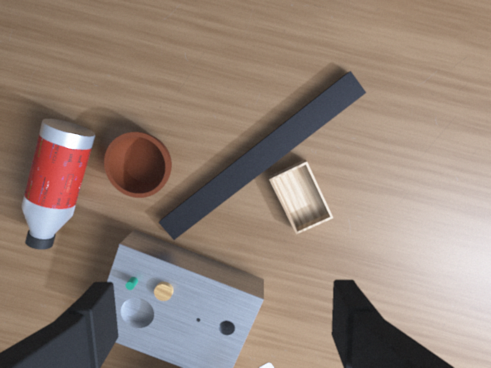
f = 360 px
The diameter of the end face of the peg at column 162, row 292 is 0.021 m.
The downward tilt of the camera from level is 77 degrees.
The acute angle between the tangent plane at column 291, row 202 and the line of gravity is 90 degrees.
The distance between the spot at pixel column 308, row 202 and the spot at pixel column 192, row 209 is 0.138 m.
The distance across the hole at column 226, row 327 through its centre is 0.019 m.
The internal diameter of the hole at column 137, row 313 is 0.040 m.
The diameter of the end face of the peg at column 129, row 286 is 0.010 m.
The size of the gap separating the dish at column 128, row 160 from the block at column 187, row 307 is 0.052 m.
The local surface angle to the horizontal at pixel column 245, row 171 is 0 degrees.
